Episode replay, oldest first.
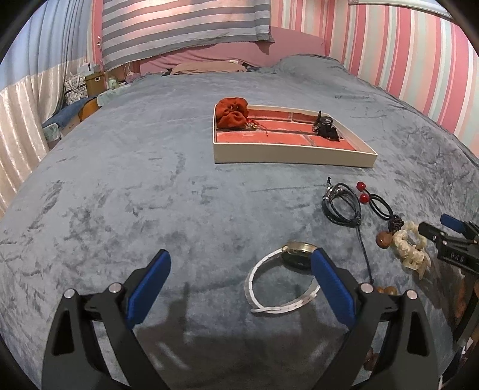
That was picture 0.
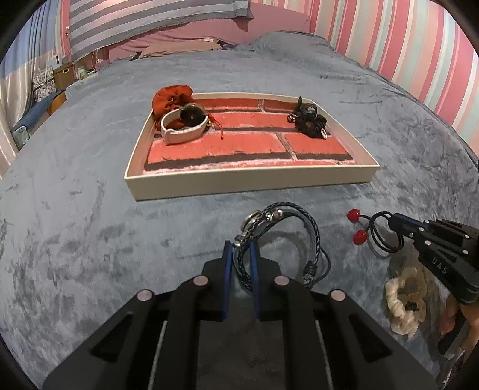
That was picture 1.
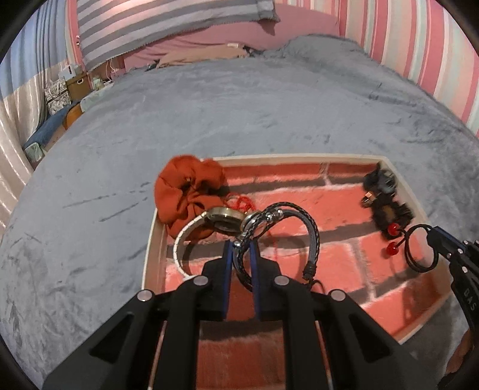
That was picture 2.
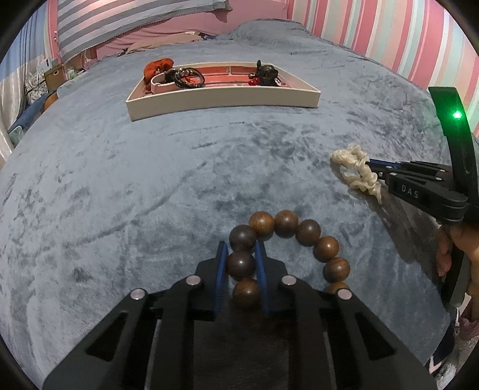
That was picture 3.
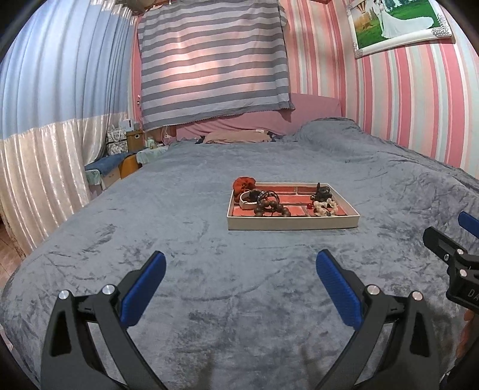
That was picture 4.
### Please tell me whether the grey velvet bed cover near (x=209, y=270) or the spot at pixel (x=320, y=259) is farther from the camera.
The grey velvet bed cover near (x=209, y=270).

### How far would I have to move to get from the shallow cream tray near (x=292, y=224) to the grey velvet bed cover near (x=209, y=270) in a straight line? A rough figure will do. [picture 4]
208 millimeters.

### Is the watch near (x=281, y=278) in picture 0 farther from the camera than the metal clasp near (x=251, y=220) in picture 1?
Yep.

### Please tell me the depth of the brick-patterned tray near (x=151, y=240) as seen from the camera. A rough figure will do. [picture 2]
146 millimeters.

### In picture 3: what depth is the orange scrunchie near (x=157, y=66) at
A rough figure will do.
301 millimeters.

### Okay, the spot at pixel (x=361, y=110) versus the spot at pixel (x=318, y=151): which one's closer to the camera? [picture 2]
The spot at pixel (x=318, y=151).

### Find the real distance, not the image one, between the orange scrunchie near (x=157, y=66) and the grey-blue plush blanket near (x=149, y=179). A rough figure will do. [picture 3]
316 millimeters.

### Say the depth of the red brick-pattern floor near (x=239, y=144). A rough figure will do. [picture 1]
258 millimeters.

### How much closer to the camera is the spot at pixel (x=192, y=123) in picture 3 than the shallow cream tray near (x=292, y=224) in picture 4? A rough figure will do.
178 millimeters.

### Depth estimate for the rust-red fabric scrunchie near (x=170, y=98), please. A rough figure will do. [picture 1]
256 millimeters.

